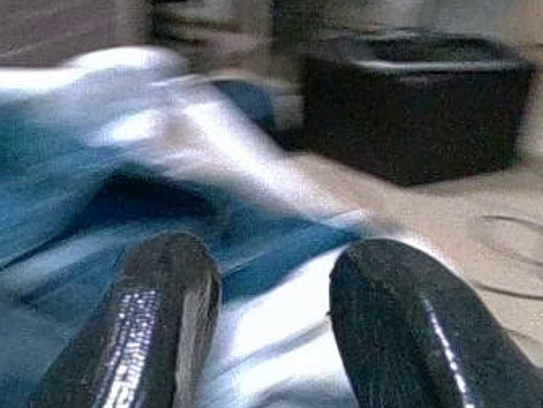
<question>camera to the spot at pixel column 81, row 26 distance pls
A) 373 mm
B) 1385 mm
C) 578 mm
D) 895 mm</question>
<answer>C)</answer>
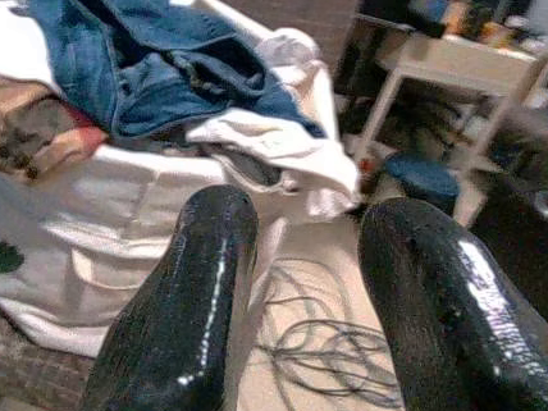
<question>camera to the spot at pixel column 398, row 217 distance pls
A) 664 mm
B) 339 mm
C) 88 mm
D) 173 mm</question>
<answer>C)</answer>
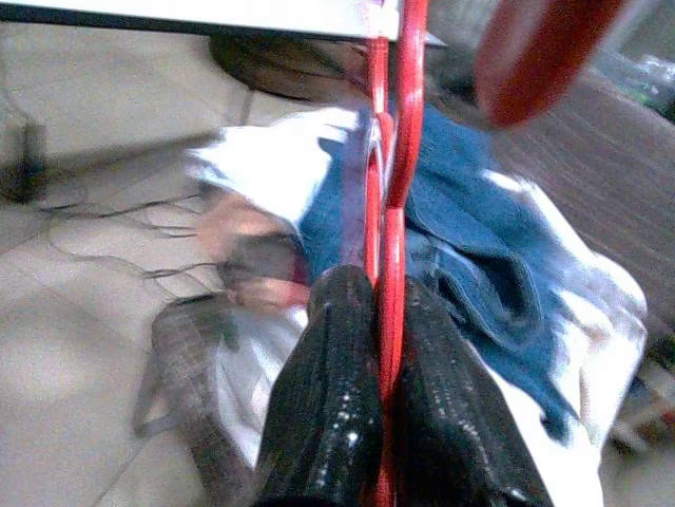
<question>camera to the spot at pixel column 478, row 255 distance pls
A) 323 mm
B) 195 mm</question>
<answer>A)</answer>
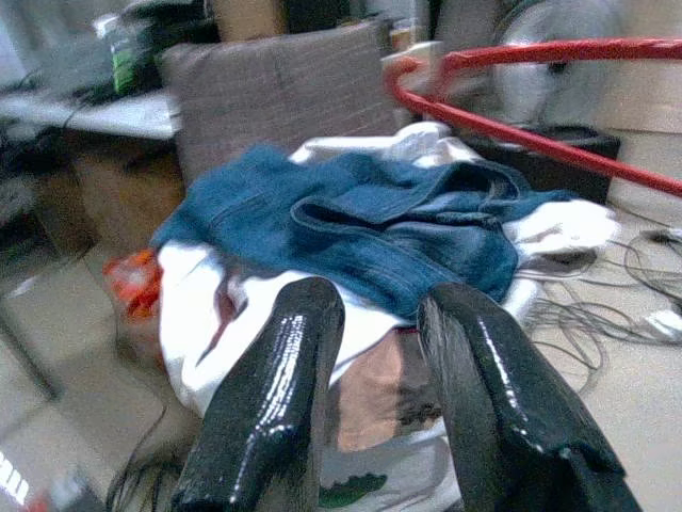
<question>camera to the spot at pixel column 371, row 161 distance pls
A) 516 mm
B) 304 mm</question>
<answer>A)</answer>
